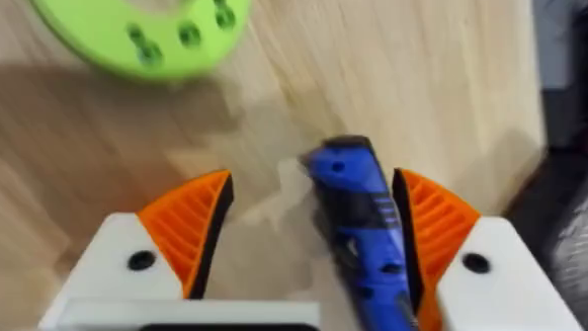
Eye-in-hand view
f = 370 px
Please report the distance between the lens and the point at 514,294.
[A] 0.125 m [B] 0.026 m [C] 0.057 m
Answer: A
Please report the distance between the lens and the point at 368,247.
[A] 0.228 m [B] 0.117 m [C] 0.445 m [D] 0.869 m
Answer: A
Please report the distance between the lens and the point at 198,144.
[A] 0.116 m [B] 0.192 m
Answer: B
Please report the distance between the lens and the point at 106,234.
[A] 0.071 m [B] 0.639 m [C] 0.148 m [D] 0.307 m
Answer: C
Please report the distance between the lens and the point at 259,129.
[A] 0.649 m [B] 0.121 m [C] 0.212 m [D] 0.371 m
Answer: C
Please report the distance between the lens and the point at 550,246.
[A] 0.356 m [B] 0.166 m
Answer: A
